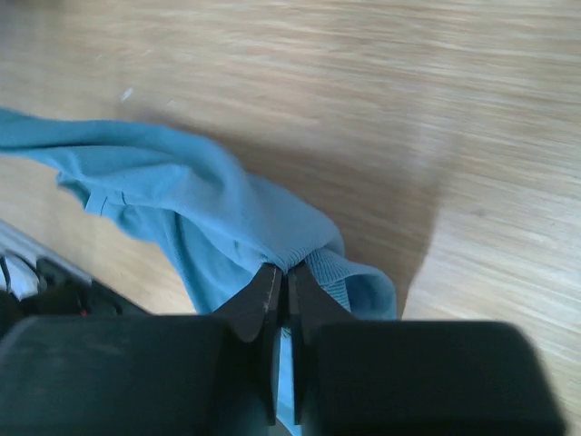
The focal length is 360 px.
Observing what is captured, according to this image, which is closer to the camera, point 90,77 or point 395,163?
point 395,163

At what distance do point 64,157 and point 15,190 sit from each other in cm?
36.1

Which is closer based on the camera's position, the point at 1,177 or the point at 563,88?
the point at 563,88

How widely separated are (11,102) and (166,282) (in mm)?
370

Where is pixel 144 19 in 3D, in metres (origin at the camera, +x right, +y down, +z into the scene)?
(-0.152, -0.204, 0.363)

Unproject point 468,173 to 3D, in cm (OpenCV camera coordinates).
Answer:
(12.5, -3.1, 24.9)

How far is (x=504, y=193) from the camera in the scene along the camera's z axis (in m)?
0.241

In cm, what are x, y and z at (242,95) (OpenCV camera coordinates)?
(-4.5, -11.2, 32.5)

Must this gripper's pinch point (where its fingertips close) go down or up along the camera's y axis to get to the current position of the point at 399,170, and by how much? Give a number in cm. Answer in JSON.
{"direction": "up", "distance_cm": 5.4}

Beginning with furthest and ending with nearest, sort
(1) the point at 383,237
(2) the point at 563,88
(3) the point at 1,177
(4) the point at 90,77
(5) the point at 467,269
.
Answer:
(3) the point at 1,177 → (4) the point at 90,77 → (1) the point at 383,237 → (5) the point at 467,269 → (2) the point at 563,88

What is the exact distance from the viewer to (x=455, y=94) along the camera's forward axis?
0.796 feet

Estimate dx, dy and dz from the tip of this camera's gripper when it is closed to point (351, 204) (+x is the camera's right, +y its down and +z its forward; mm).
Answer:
(53, -29, 147)

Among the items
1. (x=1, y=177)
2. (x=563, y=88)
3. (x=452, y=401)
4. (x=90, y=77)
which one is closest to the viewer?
(x=452, y=401)

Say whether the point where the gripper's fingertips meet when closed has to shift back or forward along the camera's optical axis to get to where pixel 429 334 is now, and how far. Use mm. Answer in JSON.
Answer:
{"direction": "back", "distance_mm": 115}

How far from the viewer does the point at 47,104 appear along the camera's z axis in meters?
0.476

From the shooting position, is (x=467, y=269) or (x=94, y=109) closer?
(x=467, y=269)

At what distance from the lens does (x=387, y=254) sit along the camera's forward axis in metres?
0.290

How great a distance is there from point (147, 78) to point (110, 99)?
69 millimetres

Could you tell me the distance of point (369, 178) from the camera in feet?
0.932

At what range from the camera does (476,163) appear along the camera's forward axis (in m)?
0.245

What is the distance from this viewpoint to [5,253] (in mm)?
610

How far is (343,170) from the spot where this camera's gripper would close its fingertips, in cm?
16.1

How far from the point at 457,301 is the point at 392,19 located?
0.213 meters

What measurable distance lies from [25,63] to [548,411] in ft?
2.079

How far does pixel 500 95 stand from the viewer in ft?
0.755

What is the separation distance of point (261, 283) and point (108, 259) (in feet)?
1.469

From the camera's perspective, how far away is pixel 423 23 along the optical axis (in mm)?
243
